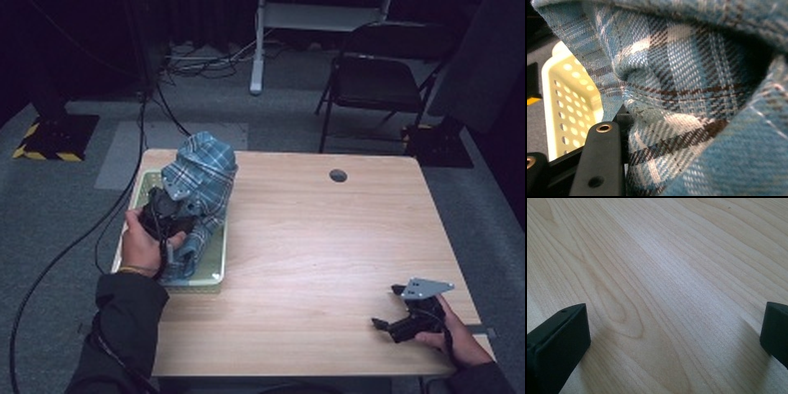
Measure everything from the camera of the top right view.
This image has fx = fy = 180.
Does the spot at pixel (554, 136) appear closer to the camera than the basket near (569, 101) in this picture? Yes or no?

yes

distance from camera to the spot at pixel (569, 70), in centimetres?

~23.2 cm

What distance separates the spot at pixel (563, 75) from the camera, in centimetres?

~23.3 cm

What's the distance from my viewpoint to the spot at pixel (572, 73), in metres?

~0.236 m

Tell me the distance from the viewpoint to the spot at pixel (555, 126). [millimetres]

~178 mm

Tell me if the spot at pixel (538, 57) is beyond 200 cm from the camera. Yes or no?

no

